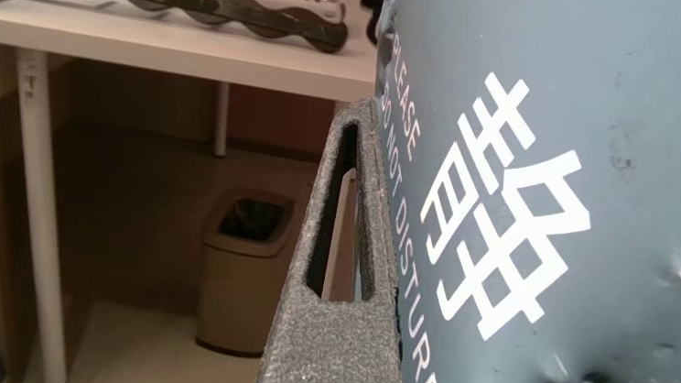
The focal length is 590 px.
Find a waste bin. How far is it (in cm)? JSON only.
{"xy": [247, 232], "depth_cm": 129.6}
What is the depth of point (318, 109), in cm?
207.3
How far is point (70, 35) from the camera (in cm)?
77.8
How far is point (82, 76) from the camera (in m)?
2.10
